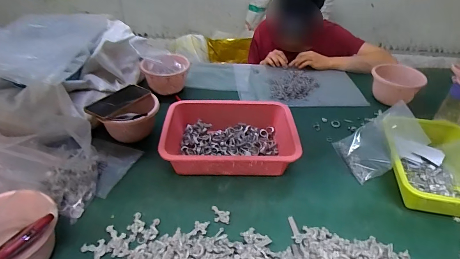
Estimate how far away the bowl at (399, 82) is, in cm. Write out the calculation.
Opposite edges: (372, 83), (427, 83)
Actual size ≈ 16.5 cm
Size in pixels = 427 - 372 = 55 px
Focal length ≈ 310 px
Distance = focal length * actual size / size in pixels = 310 * 16.5 / 55 = 93.0 cm
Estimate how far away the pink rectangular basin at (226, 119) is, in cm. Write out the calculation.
Opposite edges: (157, 146), (302, 148)
Actual size ≈ 35.0 cm
Size in pixels = sqrt((302 - 157)^2 + (148 - 146)^2) = 145 px
Distance = focal length * actual size / size in pixels = 310 * 35.0 / 145 = 74.8 cm
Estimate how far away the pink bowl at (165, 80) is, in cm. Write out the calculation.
Opposite edges: (139, 65), (190, 65)
Actual size ≈ 15.8 cm
Size in pixels = 190 - 139 = 51 px
Distance = focal length * actual size / size in pixels = 310 * 15.8 / 51 = 96.0 cm
